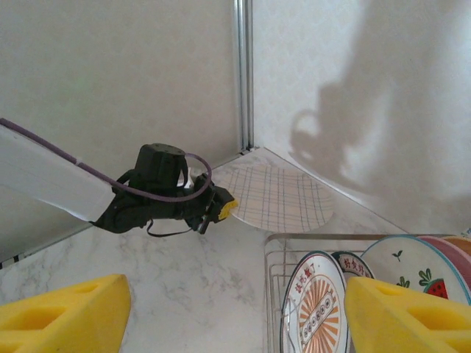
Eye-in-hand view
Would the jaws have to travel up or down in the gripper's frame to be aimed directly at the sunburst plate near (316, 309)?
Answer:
Move down.
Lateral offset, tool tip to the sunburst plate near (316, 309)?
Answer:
Approximately 0.102 m to the right.
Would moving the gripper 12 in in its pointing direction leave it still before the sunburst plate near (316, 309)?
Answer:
no
